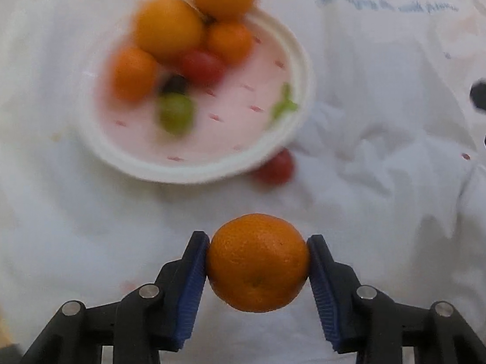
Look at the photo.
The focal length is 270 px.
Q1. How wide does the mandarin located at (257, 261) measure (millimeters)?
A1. 41 millimeters.

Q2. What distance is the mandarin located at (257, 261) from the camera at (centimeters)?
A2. 9.7 centimeters.

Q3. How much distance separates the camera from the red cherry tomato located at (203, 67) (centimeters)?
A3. 20.0 centimeters.

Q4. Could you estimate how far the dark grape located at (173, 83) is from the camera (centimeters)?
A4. 19.9 centimeters.

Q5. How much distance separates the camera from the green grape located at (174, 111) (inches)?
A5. 7.2 inches.

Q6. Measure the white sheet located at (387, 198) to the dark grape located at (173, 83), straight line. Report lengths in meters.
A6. 0.196 meters.

